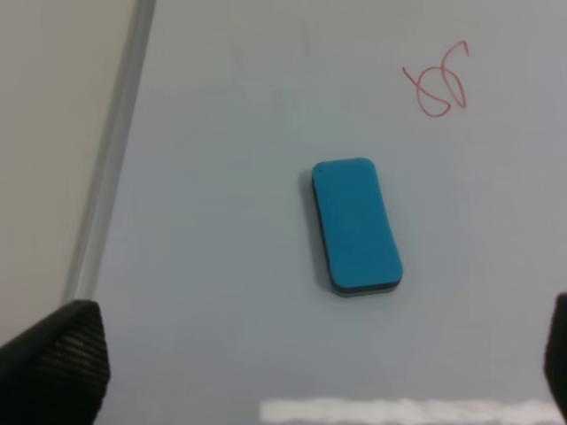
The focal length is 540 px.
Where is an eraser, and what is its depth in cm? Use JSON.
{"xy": [354, 226], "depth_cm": 38.2}
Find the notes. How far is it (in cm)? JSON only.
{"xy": [438, 81], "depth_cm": 46.0}
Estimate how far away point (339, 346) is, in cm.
35.4
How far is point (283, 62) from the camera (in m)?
0.476
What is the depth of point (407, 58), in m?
0.472
